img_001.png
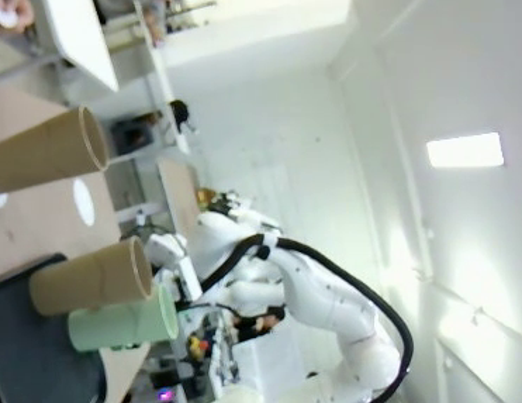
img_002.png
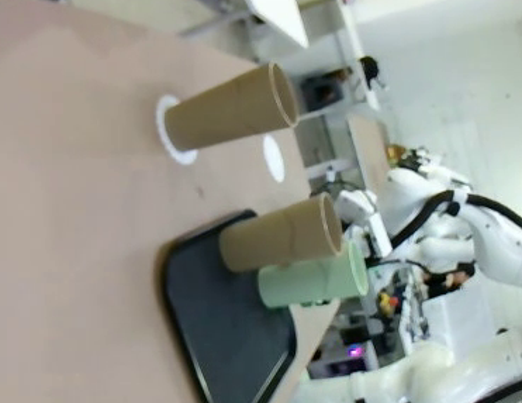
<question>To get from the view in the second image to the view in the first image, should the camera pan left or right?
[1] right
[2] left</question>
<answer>1</answer>
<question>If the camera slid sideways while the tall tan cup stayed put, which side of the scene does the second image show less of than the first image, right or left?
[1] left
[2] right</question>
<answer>2</answer>
